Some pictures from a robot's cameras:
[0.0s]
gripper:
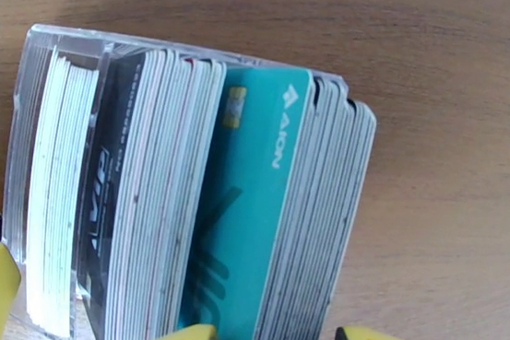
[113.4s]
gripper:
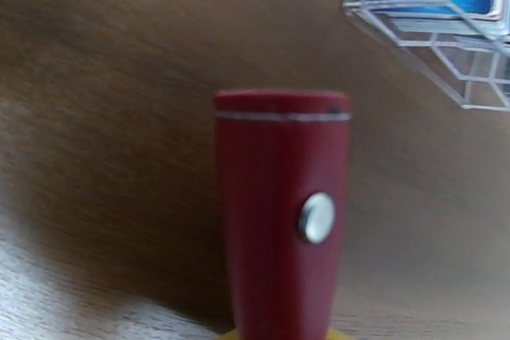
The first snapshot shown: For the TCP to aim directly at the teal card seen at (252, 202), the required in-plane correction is 1 centimeter left and 3 centimeters up.
